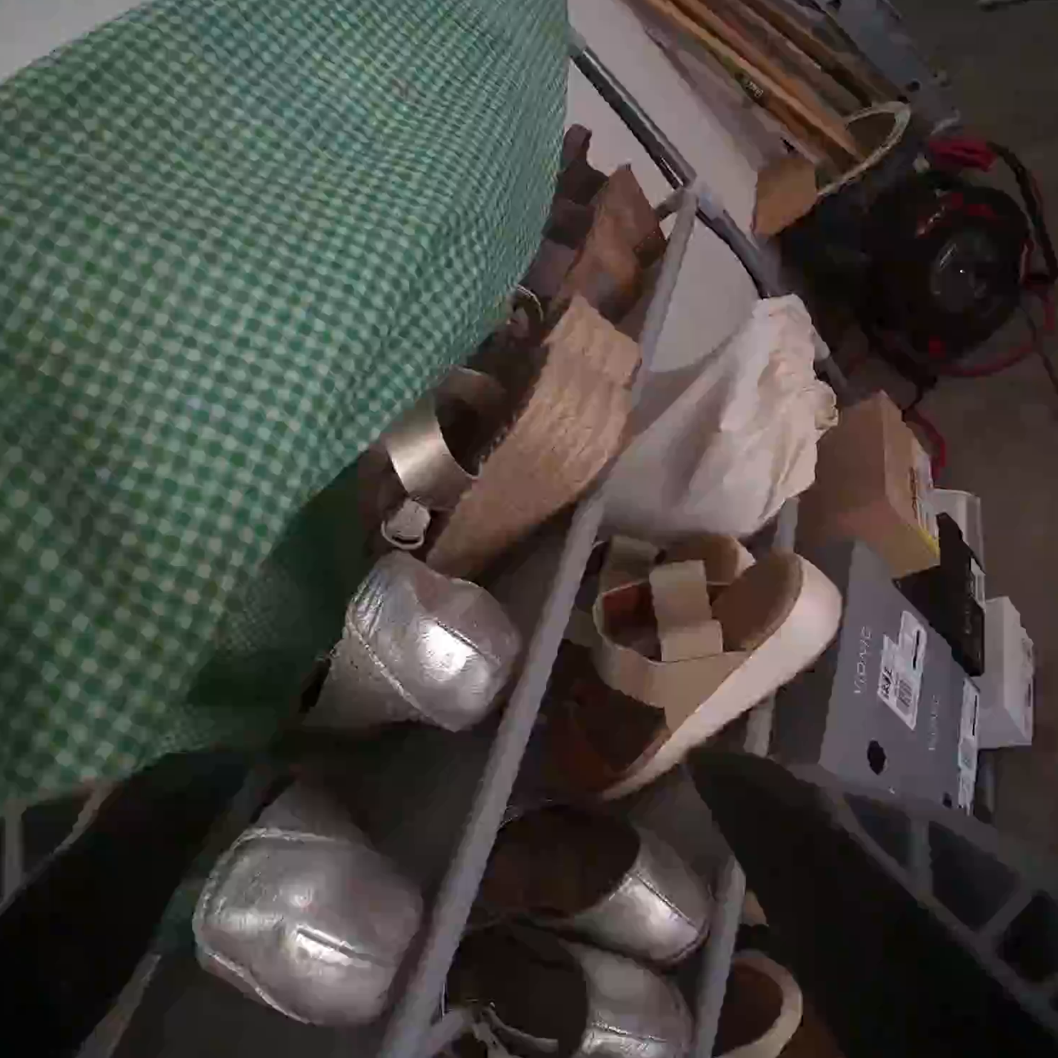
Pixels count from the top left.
the shoe at (x=697, y=632) breadth: 0.19 metres
the cloth at (x=101, y=328) depth from viewpoint: 0.17 metres
the shoe at (x=697, y=632) to the cloth at (x=101, y=328) dist: 0.33 metres
